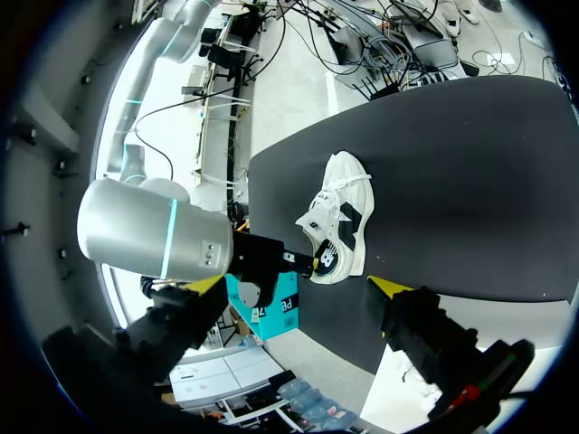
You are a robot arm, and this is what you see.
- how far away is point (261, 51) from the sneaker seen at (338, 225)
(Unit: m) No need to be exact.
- approximately 3.70 m
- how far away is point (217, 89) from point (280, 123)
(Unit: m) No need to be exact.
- approximately 2.09 m
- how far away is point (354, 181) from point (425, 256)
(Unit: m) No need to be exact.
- approximately 0.21 m
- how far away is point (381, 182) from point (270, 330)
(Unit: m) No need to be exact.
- approximately 0.56 m
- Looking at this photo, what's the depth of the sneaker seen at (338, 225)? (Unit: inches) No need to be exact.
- approximately 15 in
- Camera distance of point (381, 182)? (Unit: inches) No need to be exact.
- approximately 14 in
